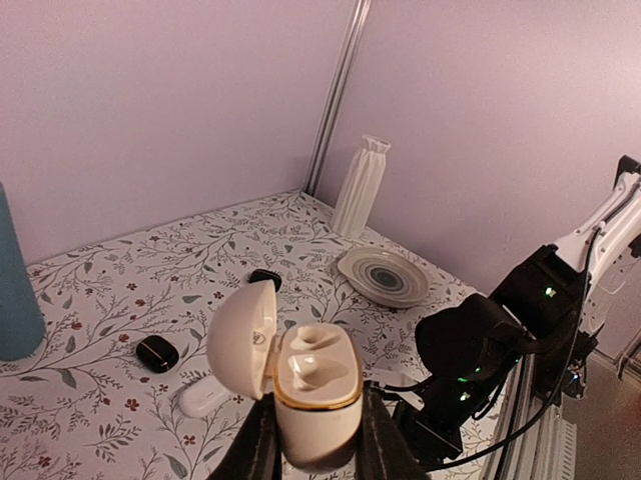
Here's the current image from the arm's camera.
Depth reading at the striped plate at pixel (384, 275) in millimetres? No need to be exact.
About 688 millimetres
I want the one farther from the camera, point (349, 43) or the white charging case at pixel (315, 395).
Point (349, 43)
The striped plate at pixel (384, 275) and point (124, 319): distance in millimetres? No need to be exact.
About 490 millimetres
